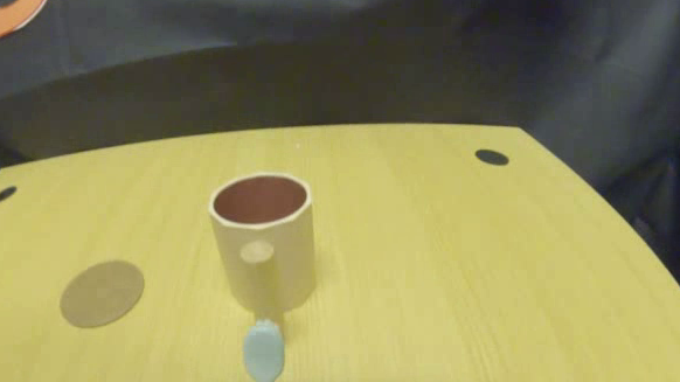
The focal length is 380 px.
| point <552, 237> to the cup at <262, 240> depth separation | 14.5 cm. |
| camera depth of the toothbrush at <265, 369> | 11.8 cm. |
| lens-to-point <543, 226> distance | 40.8 cm. |
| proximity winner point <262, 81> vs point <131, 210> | Point <131, 210>. |
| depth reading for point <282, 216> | 31.7 cm. |
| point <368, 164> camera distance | 52.3 cm. |
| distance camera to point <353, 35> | 55.4 cm. |
